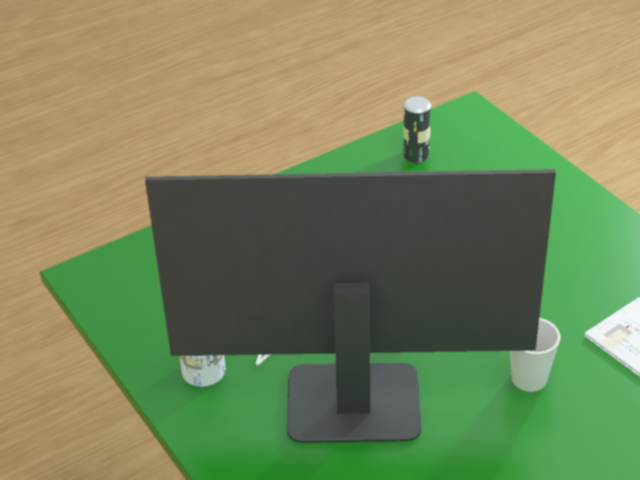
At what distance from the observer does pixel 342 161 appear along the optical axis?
2.681m

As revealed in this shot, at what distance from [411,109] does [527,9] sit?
2096 mm

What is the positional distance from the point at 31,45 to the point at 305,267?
2747 mm

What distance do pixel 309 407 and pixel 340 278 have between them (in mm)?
284

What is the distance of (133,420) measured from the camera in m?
3.161

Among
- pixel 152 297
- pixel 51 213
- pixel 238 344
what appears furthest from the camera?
pixel 51 213

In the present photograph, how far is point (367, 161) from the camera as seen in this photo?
8.788 feet

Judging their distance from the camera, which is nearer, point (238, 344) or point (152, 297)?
point (238, 344)

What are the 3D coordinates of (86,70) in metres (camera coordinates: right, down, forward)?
(-0.773, -0.561, 4.324)

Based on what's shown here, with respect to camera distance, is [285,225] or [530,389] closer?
[285,225]

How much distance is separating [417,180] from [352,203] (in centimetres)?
10.1

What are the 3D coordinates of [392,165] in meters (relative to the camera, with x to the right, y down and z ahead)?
(0.148, -0.152, 2.666)

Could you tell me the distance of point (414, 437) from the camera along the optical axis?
2112 mm

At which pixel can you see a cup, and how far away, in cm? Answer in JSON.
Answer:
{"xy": [538, 362], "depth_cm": 213.0}

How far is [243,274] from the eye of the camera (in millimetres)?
1984

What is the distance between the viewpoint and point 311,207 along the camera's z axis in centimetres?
189.7

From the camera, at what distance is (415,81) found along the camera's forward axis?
4.221m

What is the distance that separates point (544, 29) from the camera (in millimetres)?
4435
